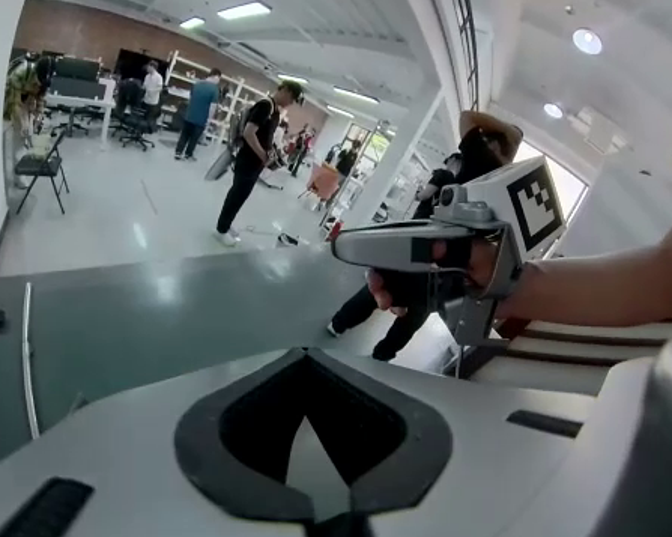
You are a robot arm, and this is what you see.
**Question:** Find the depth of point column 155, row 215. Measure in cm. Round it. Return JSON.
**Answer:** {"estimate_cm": 189}

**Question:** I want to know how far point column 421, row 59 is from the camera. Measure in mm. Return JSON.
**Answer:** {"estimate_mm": 1778}

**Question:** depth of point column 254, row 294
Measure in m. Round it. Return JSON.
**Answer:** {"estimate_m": 1.49}

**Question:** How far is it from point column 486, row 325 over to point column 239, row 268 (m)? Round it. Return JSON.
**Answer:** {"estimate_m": 1.64}

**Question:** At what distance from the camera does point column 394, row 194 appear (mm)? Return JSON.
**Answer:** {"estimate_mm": 4017}

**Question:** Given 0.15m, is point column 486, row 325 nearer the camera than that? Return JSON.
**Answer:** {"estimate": false}

